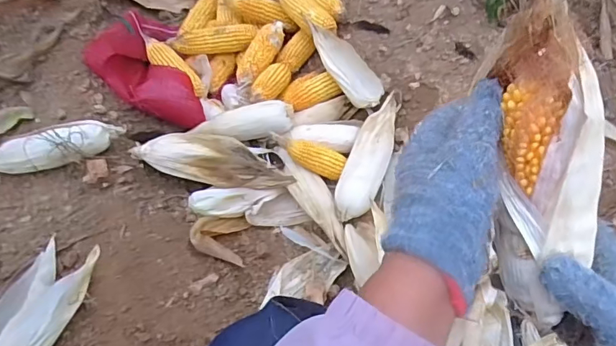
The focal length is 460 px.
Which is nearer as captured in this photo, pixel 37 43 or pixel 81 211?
pixel 81 211

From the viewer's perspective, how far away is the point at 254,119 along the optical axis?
88.5 centimetres

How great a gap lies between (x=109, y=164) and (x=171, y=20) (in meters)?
0.53

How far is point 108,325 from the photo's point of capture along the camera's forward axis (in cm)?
71.0

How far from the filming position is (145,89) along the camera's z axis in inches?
36.05

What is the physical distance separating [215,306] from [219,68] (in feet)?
1.72

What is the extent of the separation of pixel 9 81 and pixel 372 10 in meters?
0.73

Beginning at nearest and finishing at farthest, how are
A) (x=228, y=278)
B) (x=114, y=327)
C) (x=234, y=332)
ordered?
(x=234, y=332) → (x=114, y=327) → (x=228, y=278)

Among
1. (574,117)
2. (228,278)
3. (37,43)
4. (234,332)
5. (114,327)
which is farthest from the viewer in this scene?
(37,43)

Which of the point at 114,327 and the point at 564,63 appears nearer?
the point at 564,63

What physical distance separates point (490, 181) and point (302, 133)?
644 millimetres

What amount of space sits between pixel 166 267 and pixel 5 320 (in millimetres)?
221

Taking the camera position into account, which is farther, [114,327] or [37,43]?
[37,43]

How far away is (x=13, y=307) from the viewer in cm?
70.9

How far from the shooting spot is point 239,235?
867 mm

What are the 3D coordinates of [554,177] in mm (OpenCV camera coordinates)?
(151, 3, 271)

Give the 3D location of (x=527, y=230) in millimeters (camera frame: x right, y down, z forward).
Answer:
(142, 37, 287)

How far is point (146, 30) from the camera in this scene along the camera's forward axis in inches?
41.93

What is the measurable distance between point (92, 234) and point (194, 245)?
0.550 ft

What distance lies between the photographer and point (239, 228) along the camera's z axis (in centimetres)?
87.1

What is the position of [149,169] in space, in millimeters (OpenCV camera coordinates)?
(-292, -6, 900)

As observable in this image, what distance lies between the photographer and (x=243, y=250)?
2.784ft

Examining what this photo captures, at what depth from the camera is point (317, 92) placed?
0.94m
